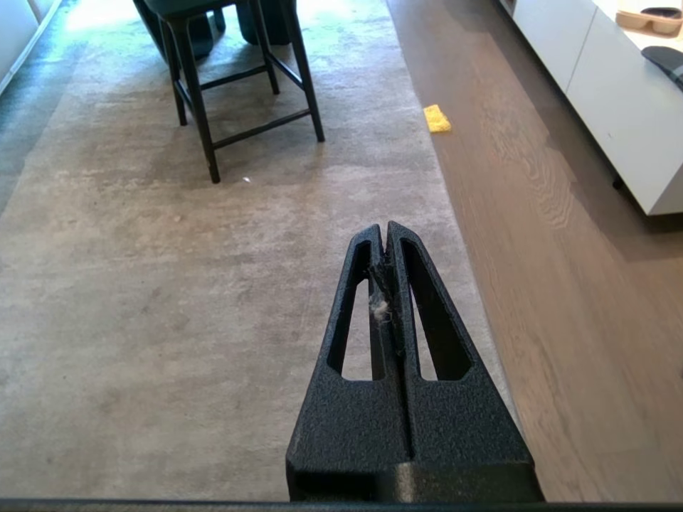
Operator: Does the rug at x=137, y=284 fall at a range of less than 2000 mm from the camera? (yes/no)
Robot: Yes.
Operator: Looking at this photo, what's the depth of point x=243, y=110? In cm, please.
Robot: It's about 176.9 cm away.
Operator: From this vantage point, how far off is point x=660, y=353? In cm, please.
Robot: About 108.1 cm.
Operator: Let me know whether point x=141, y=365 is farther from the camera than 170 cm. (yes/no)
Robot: No.
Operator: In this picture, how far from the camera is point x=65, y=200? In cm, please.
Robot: Around 149.2 cm.
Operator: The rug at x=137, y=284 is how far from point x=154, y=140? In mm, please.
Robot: approx 650 mm
